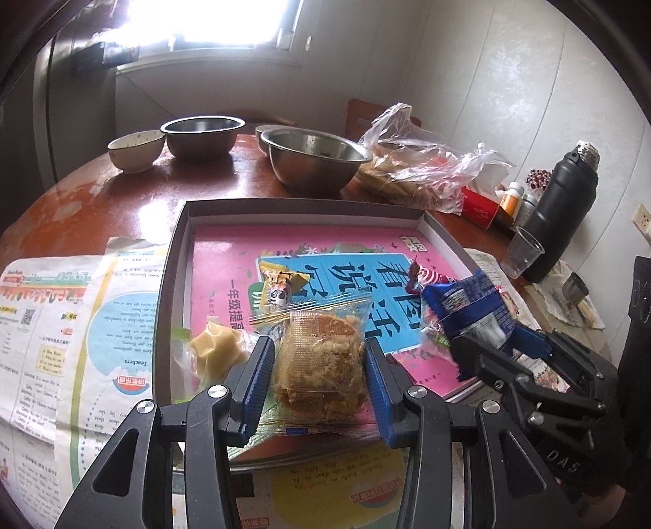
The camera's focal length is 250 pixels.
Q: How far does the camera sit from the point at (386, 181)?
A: 0.384 m
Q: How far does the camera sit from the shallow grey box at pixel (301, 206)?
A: 0.261 m
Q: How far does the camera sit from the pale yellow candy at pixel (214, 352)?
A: 0.116 m
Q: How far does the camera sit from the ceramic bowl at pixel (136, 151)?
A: 0.282 m
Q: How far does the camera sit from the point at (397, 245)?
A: 0.290 m
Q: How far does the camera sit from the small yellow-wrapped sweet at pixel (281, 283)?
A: 0.168 m
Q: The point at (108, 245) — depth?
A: 0.193 m
